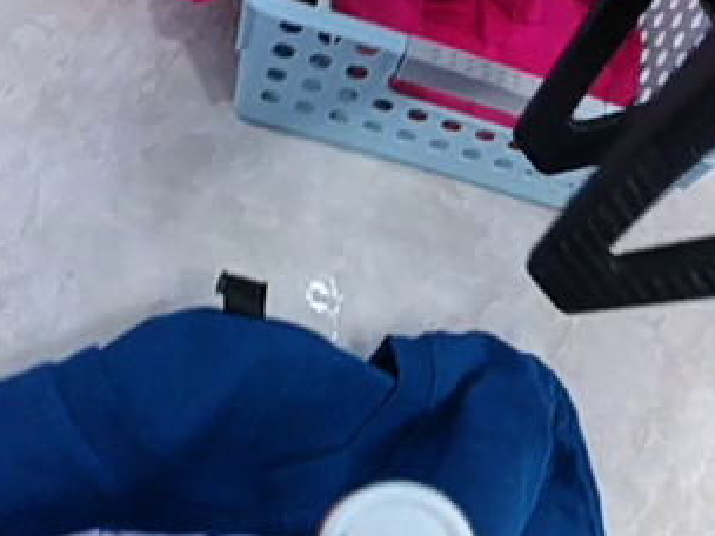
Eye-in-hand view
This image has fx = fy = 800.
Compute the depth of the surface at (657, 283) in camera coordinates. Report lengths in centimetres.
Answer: around 14.7 cm
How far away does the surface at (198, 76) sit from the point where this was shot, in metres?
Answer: around 0.359 m
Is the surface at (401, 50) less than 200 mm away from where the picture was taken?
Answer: no
